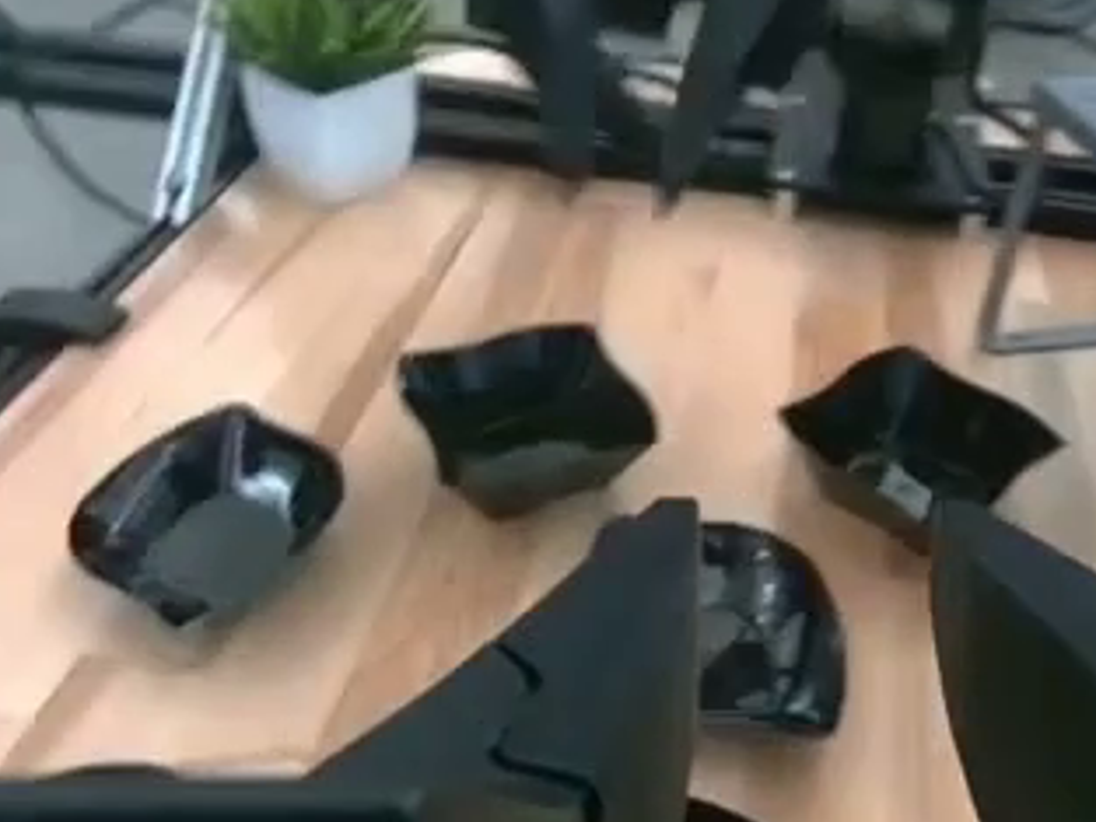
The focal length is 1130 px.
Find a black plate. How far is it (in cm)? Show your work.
Pixel: (533, 414)
Edges: (432, 444), (628, 379)
Size in pixels = √((628 - 432)² + (444 - 379)²) = 206 px
Real size ≈ 8.1 cm
Depth = focal length · real size / size in pixels = 1130 · 8.1 / 206 = 44.4 cm
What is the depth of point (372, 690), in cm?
36.3
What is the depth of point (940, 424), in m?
0.47
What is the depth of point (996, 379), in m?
0.54
